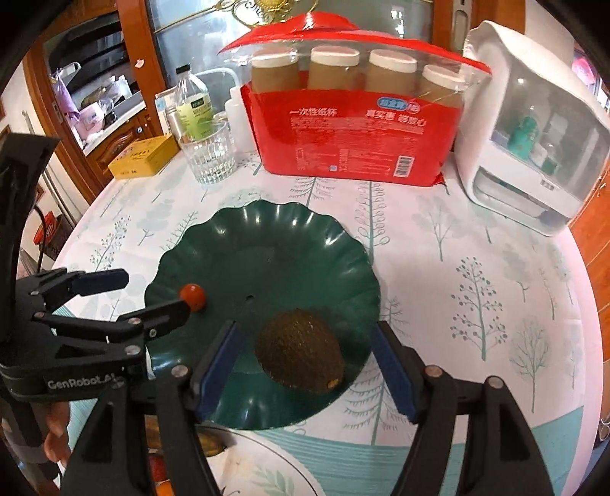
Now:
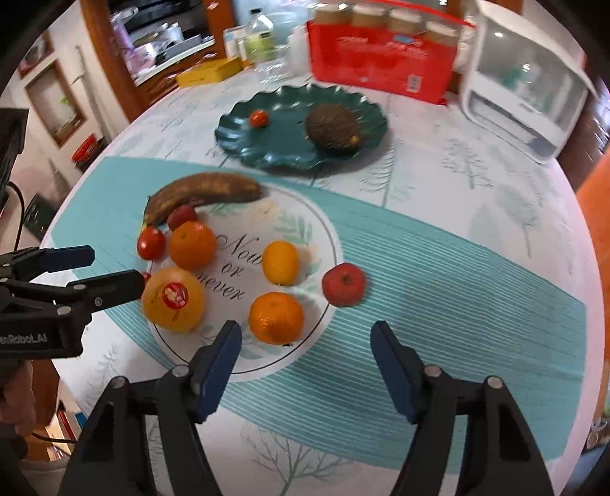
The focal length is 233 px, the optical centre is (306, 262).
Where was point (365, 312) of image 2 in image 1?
out of view
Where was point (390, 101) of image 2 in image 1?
[373, 204]
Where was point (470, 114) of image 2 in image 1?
[474, 195]
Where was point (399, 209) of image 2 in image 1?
[391, 440]
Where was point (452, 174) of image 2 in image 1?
[462, 346]
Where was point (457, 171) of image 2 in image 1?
[468, 335]
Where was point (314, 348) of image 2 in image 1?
out of view
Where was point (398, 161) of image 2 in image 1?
hidden
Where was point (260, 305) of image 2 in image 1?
out of view
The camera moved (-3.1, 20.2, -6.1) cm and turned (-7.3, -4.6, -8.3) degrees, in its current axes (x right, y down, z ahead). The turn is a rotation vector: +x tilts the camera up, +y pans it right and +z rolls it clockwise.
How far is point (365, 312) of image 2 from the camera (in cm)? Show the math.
Same point in image 1: out of view, so can't triangulate
Depth by eye ≈ 18.2 cm
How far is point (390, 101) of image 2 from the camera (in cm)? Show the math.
Same point in image 1: (373, 204)
Lens distortion: too large to triangulate
Depth by eye ≈ 34.1 cm
